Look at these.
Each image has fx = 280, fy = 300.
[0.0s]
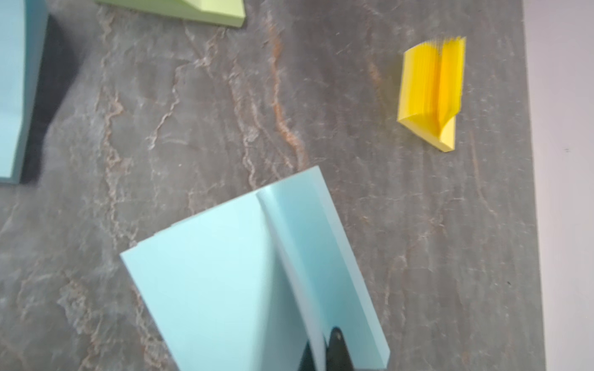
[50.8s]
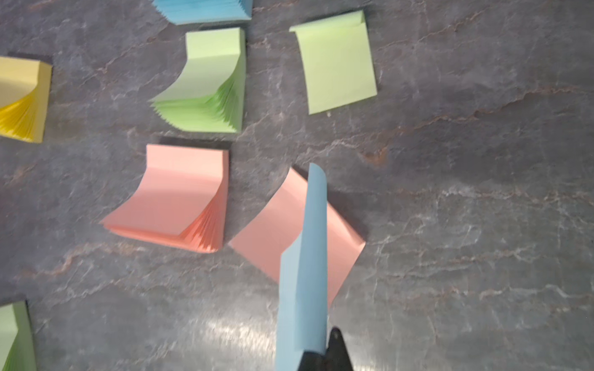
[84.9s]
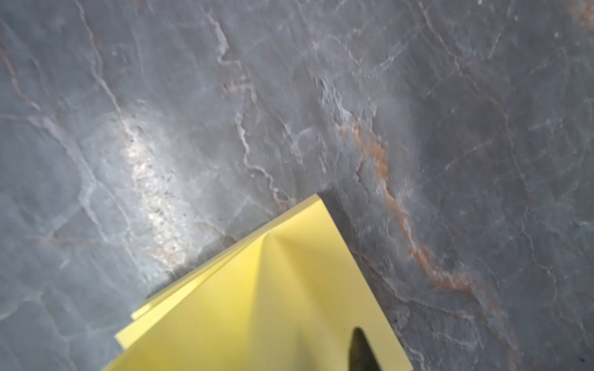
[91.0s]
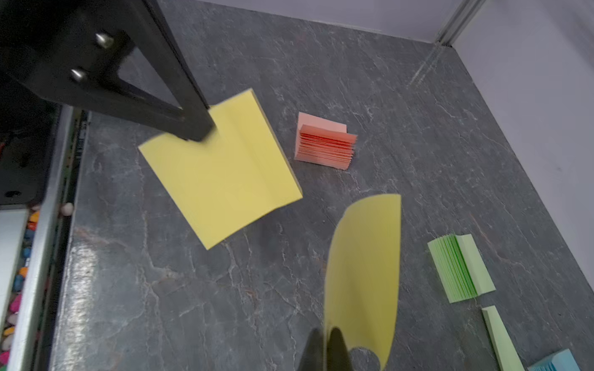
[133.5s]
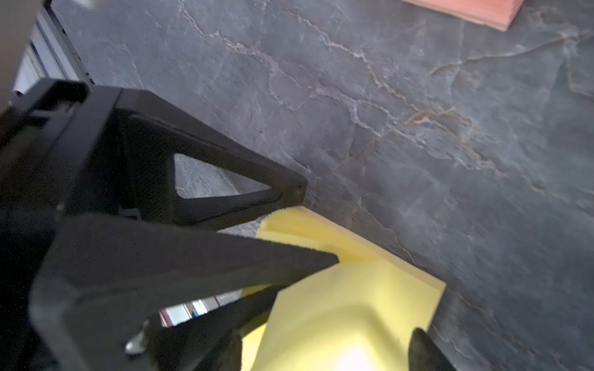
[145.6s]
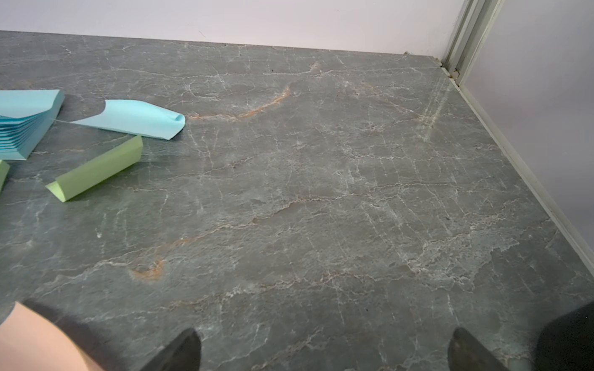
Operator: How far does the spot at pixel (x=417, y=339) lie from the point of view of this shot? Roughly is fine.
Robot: 16 cm.
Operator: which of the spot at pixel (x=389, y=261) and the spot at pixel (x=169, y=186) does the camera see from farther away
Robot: The spot at pixel (x=169, y=186).
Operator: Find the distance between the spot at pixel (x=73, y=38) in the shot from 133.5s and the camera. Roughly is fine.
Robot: 33 cm.
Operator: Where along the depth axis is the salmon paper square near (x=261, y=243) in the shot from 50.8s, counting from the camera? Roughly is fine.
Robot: 23 cm.
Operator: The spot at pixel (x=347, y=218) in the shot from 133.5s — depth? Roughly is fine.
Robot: 14 cm.
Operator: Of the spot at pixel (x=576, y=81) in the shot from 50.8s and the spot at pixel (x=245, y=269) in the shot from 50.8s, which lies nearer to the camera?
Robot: The spot at pixel (x=576, y=81) in the shot from 50.8s.
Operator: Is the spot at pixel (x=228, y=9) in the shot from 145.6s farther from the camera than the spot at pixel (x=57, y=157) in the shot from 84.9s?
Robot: Yes.
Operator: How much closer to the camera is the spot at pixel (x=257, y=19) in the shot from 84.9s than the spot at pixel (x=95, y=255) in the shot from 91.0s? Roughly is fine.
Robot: 19 cm.
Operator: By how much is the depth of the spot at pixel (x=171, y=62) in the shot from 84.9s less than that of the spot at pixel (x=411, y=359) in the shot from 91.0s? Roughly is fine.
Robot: 21 cm.
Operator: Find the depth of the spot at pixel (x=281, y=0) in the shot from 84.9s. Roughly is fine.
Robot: 10 cm.
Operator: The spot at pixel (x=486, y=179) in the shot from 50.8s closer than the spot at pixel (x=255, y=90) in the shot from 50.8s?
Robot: Yes.
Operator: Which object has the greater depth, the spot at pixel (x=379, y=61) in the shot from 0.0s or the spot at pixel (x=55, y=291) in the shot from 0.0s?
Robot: The spot at pixel (x=379, y=61) in the shot from 0.0s.
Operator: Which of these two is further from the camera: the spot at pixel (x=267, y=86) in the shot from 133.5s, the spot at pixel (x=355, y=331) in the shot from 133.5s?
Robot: The spot at pixel (x=267, y=86) in the shot from 133.5s.
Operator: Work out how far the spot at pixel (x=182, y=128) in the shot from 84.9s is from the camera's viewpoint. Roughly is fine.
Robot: 10 cm.
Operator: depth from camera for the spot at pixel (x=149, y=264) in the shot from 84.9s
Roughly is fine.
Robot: 11 cm.
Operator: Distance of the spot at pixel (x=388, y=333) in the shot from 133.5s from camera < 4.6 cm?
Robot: No.
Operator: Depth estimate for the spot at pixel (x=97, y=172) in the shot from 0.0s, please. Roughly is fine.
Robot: 14 cm.
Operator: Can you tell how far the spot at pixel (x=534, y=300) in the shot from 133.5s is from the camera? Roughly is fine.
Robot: 9 cm.
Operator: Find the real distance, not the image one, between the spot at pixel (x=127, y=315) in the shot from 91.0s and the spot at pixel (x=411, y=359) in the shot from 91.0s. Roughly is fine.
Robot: 29 cm.
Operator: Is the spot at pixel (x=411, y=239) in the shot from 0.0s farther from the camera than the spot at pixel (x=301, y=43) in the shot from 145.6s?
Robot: No.
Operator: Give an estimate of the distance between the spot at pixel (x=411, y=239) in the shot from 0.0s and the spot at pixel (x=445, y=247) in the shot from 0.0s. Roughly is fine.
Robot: 5 cm.
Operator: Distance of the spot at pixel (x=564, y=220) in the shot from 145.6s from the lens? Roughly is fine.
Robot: 22 cm.
